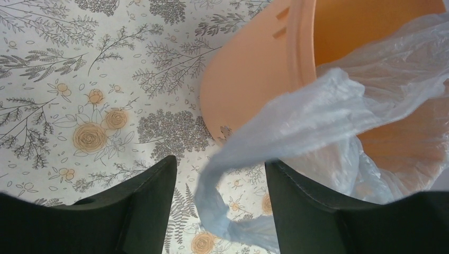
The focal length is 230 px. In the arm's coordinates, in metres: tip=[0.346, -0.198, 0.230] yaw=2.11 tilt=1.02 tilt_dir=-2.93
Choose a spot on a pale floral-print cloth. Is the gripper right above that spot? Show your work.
Pale floral-print cloth: at (79, 63)
Going straight down, the gripper lands at: (222, 158)
Error right in the picture ≈ -0.102 m
Error up in the picture ≈ 0.114 m
Picture right, in the arm's axes = (cos(yaw), sin(yaw)) = (cos(2.11), sin(2.11)) = (-0.513, 0.858)
Picture up, in the arm's axes = (-sin(yaw), cos(yaw)) = (-0.858, -0.513)
Move = error right * picture right + error up * picture up = -0.102 * (-0.513, 0.858) + 0.114 * (-0.858, -0.513) = (-0.045, -0.146) m
New position = tip + move = (0.346, -0.198) + (-0.045, -0.146) = (0.301, -0.344) m
Length of the move = sqrt((-0.045)^2 + (-0.146)^2) = 0.153 m
Lined up (within 0.02 m)? 0.153 >= 0.02, so no
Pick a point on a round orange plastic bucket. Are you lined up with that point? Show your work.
Round orange plastic bucket: at (249, 79)
Going straight down, the gripper lands at: (222, 158)
Error right in the picture ≈ 0.054 m
Error up in the picture ≈ 0.073 m
Picture right, in the arm's axes = (cos(yaw), sin(yaw)) = (cos(2.11), sin(2.11)) = (-0.513, 0.858)
Picture up, in the arm's axes = (-sin(yaw), cos(yaw)) = (-0.858, -0.513)
Move = error right * picture right + error up * picture up = 0.054 * (-0.513, 0.858) + 0.073 * (-0.858, -0.513) = (-0.090, 0.009) m
New position = tip + move = (0.346, -0.198) + (-0.090, 0.009) = (0.256, -0.189) m
Length of the move = sqrt((-0.090)^2 + 0.009^2) = 0.090 m
Lined up (within 0.02 m)? 0.090 >= 0.02, so no
